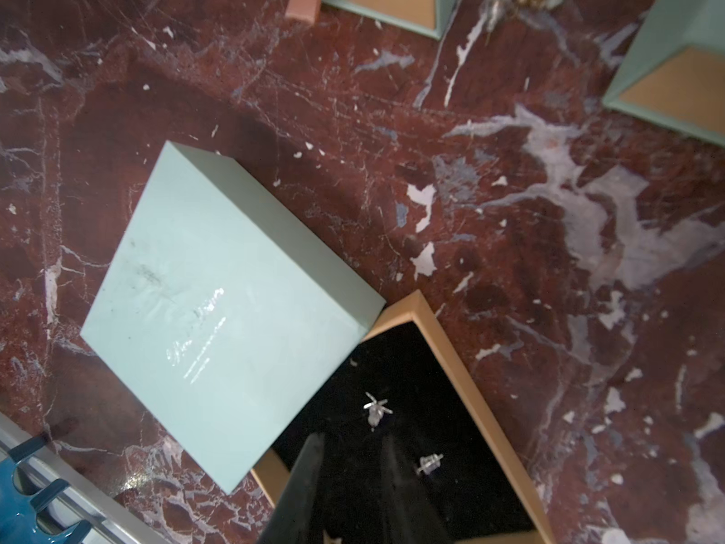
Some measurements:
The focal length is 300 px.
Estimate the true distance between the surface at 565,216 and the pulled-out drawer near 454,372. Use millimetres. 64 mm
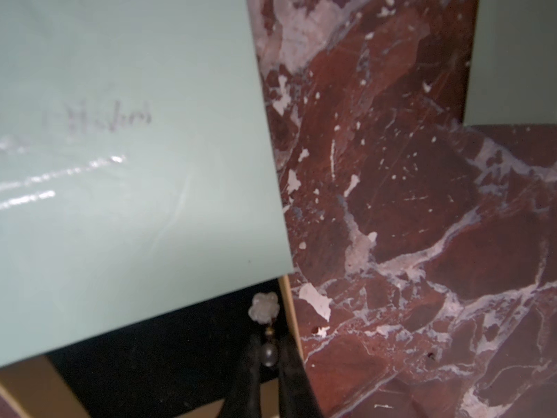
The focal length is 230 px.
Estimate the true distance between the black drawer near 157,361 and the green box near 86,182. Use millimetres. 68 mm
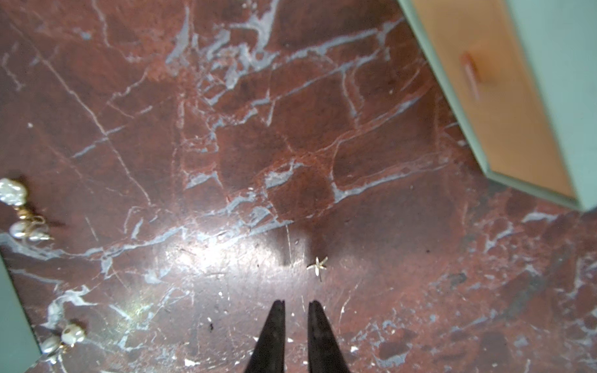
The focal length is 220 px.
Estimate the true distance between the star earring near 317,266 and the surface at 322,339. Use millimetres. 41 mm
